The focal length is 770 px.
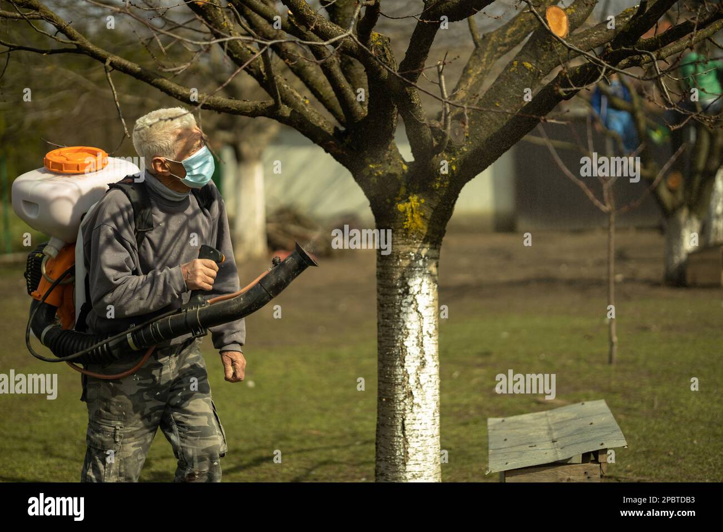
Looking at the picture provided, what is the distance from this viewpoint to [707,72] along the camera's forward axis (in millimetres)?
3883

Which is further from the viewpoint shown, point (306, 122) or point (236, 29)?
point (236, 29)

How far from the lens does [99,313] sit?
3.15m

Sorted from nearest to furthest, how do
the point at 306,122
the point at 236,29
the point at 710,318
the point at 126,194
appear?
the point at 126,194, the point at 306,122, the point at 236,29, the point at 710,318

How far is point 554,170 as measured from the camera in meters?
19.5

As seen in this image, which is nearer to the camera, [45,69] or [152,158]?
[152,158]

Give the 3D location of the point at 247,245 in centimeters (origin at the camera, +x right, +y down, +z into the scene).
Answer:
(-237, -42, 1593)

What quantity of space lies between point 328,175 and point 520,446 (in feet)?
54.7

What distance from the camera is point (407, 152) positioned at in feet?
62.5

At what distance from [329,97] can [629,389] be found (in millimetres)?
4095

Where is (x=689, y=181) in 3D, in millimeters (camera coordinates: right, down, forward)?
(4838, -1241, 11336)

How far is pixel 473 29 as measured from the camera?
4.49 m

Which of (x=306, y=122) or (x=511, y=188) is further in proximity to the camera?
(x=511, y=188)

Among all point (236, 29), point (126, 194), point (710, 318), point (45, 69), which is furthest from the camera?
point (45, 69)

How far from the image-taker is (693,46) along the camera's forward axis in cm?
337

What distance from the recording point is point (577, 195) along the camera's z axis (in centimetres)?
1922

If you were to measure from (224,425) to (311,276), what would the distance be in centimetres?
858

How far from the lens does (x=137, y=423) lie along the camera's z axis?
10.8 feet

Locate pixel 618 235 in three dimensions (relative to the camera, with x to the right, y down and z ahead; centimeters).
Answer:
(604, -73, 1808)

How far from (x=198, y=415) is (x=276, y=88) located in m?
1.50

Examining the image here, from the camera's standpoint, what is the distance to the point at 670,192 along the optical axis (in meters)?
11.5

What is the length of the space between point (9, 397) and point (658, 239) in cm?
1375

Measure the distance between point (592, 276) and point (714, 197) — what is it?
2246 mm
